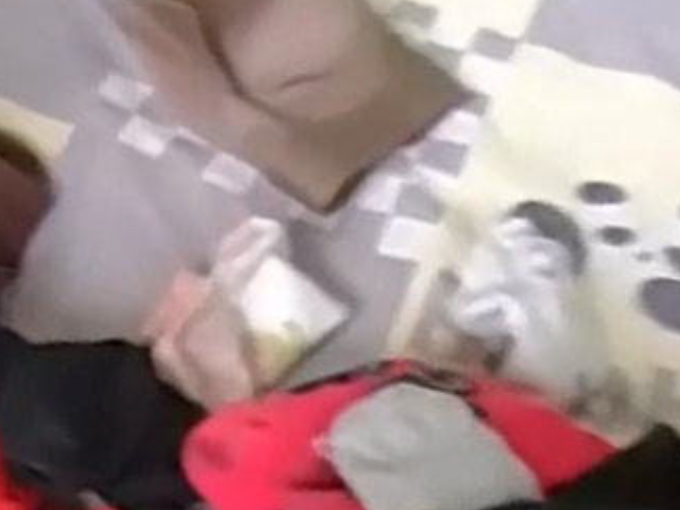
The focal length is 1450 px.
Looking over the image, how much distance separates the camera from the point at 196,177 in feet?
2.36

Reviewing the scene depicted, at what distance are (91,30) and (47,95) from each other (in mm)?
45

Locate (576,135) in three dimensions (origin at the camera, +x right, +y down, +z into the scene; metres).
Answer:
(0.124, -0.063, 0.778)

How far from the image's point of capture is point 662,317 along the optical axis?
2.331 feet

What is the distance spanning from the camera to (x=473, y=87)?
31.11 inches

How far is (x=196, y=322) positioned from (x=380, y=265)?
0.11m

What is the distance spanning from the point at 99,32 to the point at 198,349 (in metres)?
0.21

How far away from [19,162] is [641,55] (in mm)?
347

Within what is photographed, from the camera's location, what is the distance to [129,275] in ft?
2.27

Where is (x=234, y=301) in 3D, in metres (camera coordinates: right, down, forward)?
(-0.048, 0.021, 0.647)

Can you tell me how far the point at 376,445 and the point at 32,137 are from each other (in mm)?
272

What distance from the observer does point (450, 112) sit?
771 millimetres

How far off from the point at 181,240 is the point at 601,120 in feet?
0.79

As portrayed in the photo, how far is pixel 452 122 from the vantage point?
76.6cm

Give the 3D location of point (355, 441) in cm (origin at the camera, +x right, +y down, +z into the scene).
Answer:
(0.6, 7.1, 55.7)

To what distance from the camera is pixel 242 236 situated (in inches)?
25.88

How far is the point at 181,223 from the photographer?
707mm

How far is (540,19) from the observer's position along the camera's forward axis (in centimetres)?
82.0
